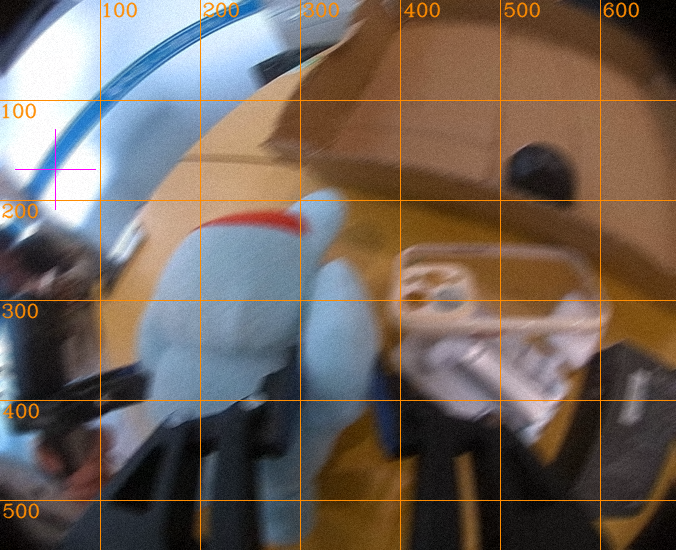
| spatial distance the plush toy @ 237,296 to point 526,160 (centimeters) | 18.2 |
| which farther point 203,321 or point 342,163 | point 342,163 |
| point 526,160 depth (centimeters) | 11.7 |
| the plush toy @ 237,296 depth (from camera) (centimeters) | 10.6 |
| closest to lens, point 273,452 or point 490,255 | point 273,452 |
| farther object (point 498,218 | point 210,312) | point 498,218 |
